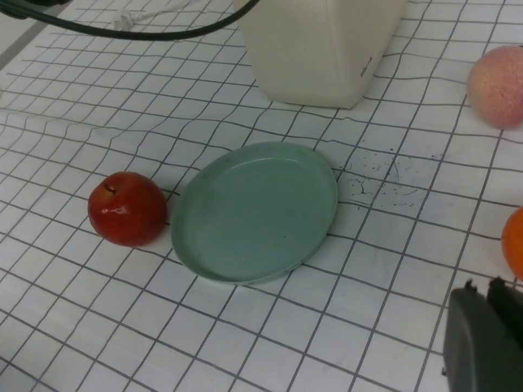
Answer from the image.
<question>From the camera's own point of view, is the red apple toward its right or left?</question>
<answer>Left</answer>
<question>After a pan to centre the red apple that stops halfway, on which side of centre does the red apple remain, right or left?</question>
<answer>Left</answer>
